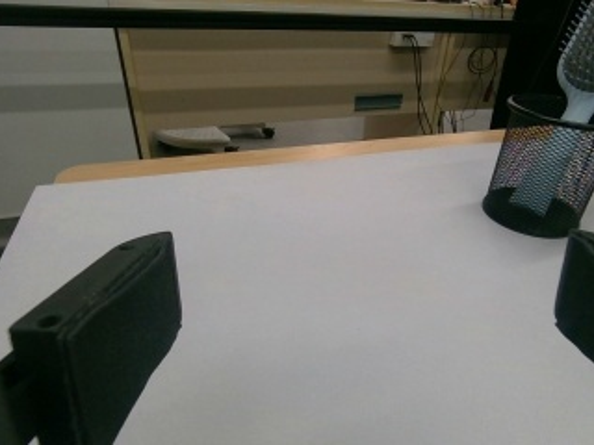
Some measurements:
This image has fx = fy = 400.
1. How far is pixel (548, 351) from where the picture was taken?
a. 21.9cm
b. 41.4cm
a
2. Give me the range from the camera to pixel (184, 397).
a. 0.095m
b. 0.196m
b
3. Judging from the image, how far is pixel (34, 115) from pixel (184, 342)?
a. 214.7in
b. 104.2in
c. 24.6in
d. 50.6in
d
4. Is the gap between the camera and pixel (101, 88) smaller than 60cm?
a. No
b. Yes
a
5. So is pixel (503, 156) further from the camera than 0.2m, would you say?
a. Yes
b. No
a
